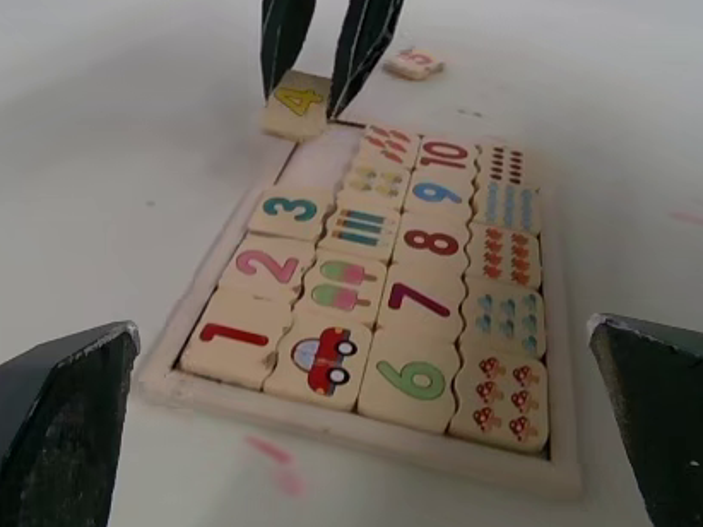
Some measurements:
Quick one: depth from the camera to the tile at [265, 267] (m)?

0.243 meters

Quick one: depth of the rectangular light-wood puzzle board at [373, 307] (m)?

0.231 meters

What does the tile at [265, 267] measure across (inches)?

1.0 inches

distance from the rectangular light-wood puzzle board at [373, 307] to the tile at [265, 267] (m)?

0.041 meters

